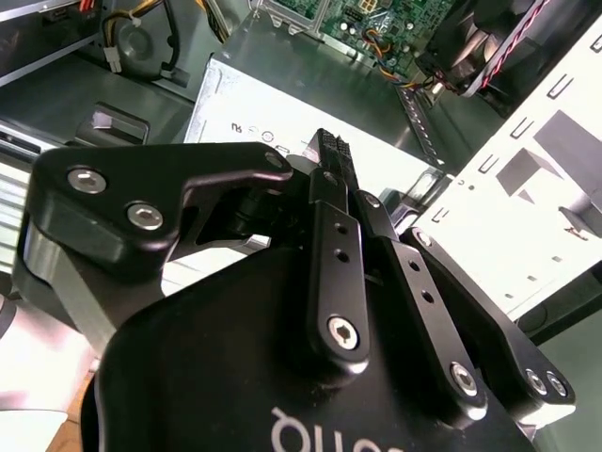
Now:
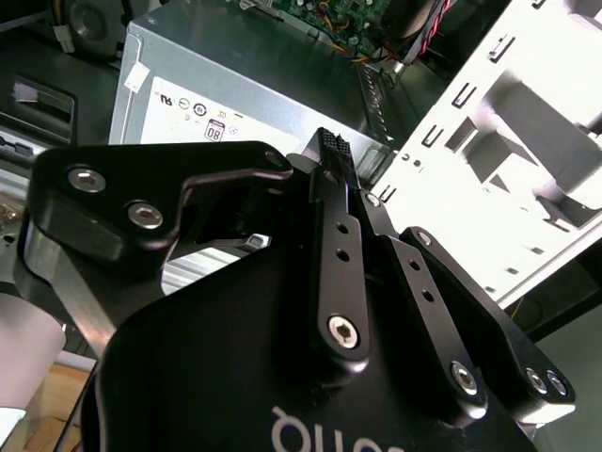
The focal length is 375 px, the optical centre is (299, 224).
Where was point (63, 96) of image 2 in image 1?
[138, 123]
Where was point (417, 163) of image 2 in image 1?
[471, 187]
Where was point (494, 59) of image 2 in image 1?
[552, 96]
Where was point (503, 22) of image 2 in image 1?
[564, 63]
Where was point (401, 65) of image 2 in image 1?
[442, 89]
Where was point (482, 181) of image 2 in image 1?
[510, 195]
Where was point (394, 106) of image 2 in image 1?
[436, 128]
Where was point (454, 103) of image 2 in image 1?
[512, 134]
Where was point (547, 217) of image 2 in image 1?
[568, 227]
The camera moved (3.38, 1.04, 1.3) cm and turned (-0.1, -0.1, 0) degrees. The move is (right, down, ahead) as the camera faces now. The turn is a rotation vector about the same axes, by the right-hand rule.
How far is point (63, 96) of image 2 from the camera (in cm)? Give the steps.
In image 1: (138, 123)
Lens distortion: small
With the camera's turn undone = (138, 123) rotated by (0.1, 0.1, 0) degrees = (139, 122)
Parallax in x = 139 - 63 = 76 px
Pixels from centre = 139 - 299 = -160 px
Depth = (focal length * move right - pixels from centre * move ahead) / parallax = (375 * 3.38 - (-160) * 1.3) / 76 = (1267.5 - (-208)) / 76 = 1475.5 / 76 = 19.4 cm
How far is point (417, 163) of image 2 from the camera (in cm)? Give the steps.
In image 1: (471, 187)
Lens distortion: small
With the camera's turn undone = (471, 187) rotated by (0.1, 0.1, 0) degrees = (472, 186)
Parallax in x = 472 - 417 = 55 px
Pixels from centre = 472 - 299 = 173 px
Depth = (focal length * move right - pixels from centre * move ahead) / parallax = (375 * 3.38 - 173 * 1.3) / 55 = (1267.5 - 224.9) / 55 = 1042.6 / 55 = 19.0 cm
